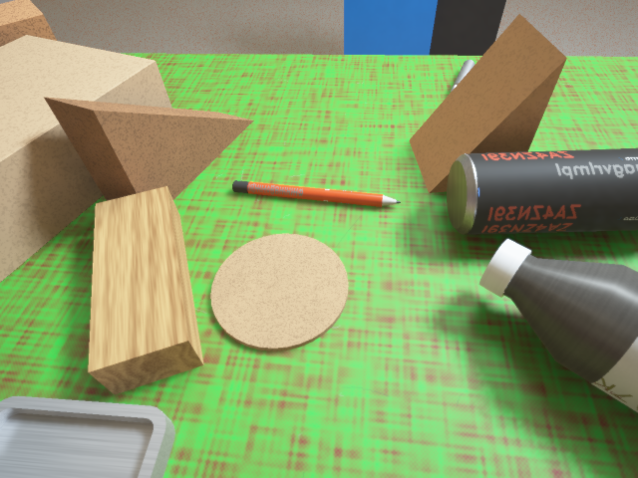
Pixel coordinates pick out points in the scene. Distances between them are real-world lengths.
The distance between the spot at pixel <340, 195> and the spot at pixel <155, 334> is 6.2 in.
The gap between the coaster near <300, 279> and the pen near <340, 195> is 1.5 in.
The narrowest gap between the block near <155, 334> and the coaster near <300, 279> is 0.4 in.
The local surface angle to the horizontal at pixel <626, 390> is 90°.
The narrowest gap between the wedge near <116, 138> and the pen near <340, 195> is 1.5 in.
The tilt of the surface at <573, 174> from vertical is 65°.
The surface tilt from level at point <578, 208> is 70°.
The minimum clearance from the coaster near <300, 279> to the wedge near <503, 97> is 3.7 in.
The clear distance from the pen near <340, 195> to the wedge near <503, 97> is 1.1 in.
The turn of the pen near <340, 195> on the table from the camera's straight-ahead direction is 76°.
